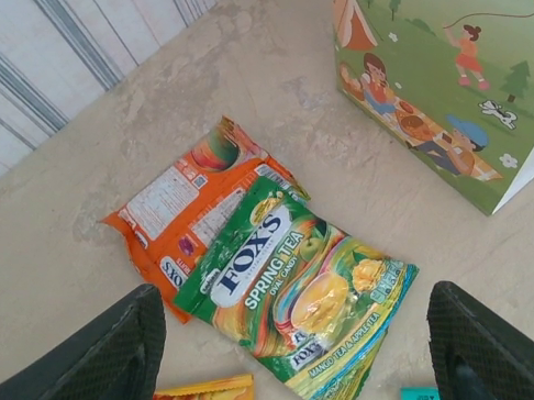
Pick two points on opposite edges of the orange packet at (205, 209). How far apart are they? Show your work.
Physical size ≈ 16.4 cm
Endpoints: (141, 274), (264, 151)
Apparent size = √((264 - 141)² + (274 - 151)²) = 174 px
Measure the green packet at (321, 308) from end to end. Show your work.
Physical size ≈ 16.1 cm
Endpoints: (217, 236), (378, 348)
Apparent size = √((378 - 217)² + (348 - 236)²) = 196 px
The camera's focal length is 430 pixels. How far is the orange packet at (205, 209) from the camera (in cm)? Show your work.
Depth = focal length × physical size / apparent size = 430 × 16.4 / 174 = 40.5 cm
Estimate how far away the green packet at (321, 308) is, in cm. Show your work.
Depth = focal length × physical size / apparent size = 430 × 16.1 / 196 = 35.3 cm
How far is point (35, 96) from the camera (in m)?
0.485
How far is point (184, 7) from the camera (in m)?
0.567
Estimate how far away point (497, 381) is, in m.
0.067
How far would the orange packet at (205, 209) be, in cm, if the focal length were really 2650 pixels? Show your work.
Depth = focal length × physical size / apparent size = 2650 × 16.4 / 174 = 249.8 cm
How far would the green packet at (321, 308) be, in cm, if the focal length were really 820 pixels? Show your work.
Depth = focal length × physical size / apparent size = 820 × 16.1 / 196 = 67.4 cm
